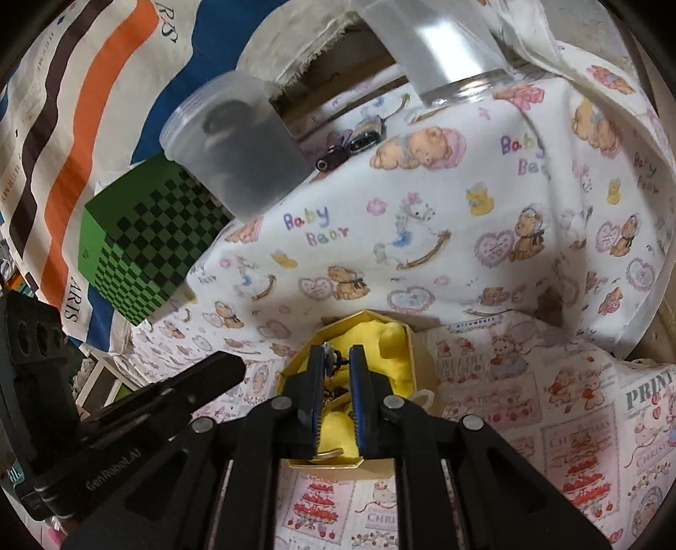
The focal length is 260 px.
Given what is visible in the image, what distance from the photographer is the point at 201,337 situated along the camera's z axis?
0.947 ft

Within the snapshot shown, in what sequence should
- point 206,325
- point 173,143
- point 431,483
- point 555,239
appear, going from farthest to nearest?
point 206,325, point 173,143, point 555,239, point 431,483

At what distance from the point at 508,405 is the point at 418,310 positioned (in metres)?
0.097

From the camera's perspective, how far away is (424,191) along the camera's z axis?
0.394 ft

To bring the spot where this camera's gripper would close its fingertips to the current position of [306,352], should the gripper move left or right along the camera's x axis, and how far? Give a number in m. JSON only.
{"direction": "left", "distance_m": 0.027}

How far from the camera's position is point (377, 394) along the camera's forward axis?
0.281 ft

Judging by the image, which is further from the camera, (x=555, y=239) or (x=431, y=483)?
(x=555, y=239)

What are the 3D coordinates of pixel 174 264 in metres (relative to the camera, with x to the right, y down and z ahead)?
(-0.160, -0.021, 0.221)

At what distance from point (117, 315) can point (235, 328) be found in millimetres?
308

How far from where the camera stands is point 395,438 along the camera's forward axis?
0.225 feet

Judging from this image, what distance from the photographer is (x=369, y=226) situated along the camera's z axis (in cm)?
13.9

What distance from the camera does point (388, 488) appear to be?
0.119 meters

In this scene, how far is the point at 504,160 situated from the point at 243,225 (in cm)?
18.3

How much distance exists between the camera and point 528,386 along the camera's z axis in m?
0.119

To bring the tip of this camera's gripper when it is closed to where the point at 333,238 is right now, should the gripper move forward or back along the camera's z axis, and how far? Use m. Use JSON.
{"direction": "forward", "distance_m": 0.021}

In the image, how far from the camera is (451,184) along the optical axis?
114mm

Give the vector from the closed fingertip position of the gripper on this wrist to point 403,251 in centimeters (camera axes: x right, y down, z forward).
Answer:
(3.8, -5.6, 1.6)

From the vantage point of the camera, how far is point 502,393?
0.129 m

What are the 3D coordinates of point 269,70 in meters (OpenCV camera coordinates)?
(-0.054, -0.173, 0.150)

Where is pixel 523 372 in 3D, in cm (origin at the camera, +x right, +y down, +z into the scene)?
(12.1, 5.6, 12.8)

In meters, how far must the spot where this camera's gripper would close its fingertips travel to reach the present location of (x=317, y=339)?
0.092

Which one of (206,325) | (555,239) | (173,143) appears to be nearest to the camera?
(555,239)

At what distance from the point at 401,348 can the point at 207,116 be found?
19.9 centimetres

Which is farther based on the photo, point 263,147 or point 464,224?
point 263,147

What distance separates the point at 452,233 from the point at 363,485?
16.4cm

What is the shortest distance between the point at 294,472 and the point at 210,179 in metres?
0.235
